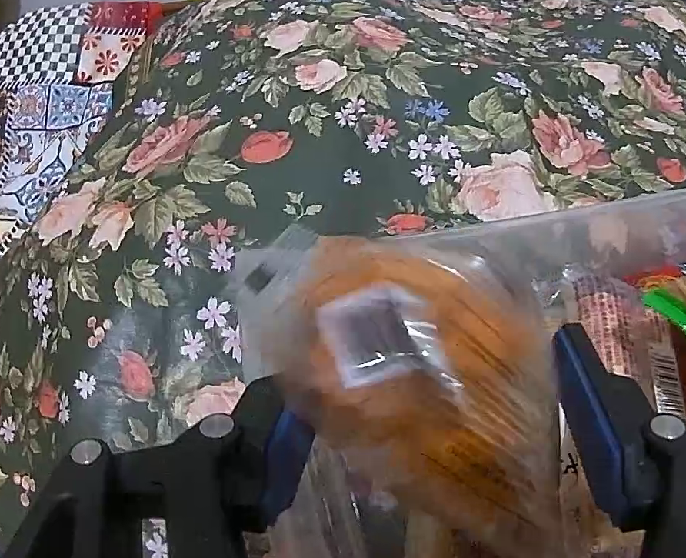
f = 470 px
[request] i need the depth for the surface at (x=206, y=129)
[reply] around 26.5 centimeters
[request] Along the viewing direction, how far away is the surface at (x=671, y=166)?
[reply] around 25.5 centimeters
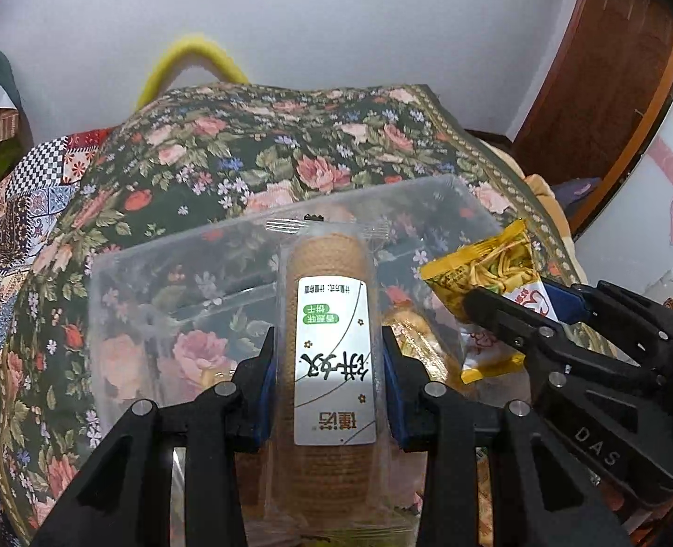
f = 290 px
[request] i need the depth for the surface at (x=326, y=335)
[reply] around 9.3 centimeters
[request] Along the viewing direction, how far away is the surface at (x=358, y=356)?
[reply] around 9.2 centimeters
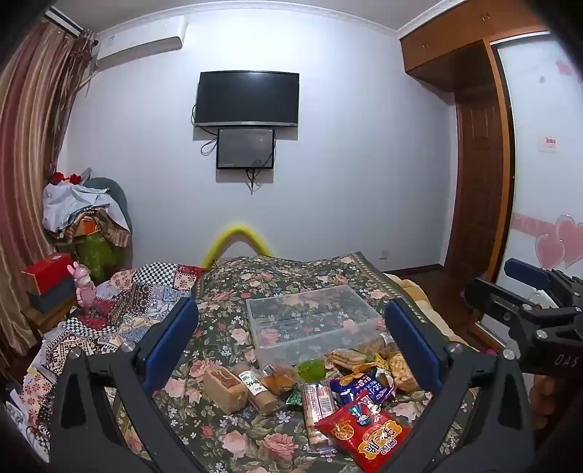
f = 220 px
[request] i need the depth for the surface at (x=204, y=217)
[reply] around 155.8 centimeters
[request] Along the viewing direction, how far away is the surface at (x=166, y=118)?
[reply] around 130.7 centimeters
